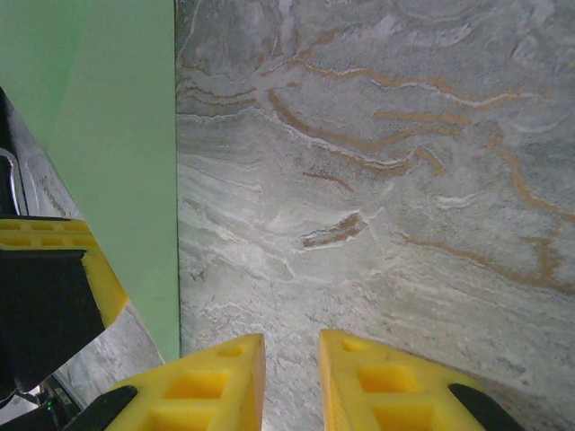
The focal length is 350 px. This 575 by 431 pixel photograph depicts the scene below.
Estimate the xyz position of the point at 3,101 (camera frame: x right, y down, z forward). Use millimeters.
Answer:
(-304, -122, 370)

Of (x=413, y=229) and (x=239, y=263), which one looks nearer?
(x=413, y=229)

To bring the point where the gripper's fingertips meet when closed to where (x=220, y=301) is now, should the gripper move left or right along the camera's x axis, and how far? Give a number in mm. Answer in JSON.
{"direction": "left", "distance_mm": 31}

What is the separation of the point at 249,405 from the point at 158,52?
5.78 inches

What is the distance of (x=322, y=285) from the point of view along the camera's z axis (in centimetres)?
11.1

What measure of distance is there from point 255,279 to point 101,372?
0.790 ft

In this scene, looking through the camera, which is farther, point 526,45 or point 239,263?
point 239,263

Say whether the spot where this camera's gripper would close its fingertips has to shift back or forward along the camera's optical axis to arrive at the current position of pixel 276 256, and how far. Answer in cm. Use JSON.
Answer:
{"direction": "forward", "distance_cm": 3.0}

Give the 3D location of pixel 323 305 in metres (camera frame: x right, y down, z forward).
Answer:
(0.011, 0.029, 0.112)

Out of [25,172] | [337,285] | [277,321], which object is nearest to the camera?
[337,285]

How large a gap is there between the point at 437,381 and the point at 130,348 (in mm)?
226

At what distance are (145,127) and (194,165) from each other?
3.9cm

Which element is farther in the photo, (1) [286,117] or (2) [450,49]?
(1) [286,117]

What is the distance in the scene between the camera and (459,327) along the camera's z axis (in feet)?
0.275

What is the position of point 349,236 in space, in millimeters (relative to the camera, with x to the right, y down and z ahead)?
(18, 6, 101)

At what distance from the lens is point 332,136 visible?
0.100m

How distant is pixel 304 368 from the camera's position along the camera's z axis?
123mm

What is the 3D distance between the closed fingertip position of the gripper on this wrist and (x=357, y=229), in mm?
37

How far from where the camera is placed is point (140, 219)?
176 mm

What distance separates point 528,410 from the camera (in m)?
0.076

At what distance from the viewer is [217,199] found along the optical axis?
14.2 cm

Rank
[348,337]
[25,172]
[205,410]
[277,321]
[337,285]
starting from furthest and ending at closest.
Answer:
[25,172]
[277,321]
[337,285]
[348,337]
[205,410]

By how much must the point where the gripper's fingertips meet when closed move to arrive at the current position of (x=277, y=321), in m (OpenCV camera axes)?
(-0.005, 0.004, 0.035)

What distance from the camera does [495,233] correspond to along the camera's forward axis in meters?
0.075

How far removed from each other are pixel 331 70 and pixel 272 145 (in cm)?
3.1

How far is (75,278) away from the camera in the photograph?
0.131m
